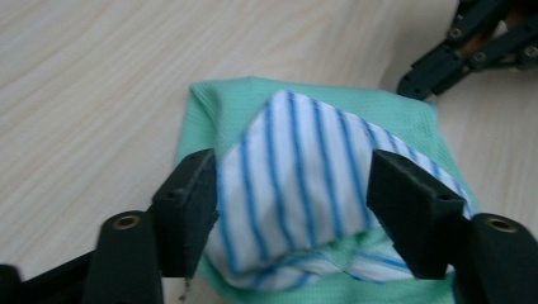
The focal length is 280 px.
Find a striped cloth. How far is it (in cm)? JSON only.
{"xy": [293, 169], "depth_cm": 14.1}
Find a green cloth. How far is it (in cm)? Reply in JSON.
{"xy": [226, 101], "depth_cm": 15.9}
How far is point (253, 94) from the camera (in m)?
0.162
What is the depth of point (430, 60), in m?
0.175
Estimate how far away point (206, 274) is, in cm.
13.8
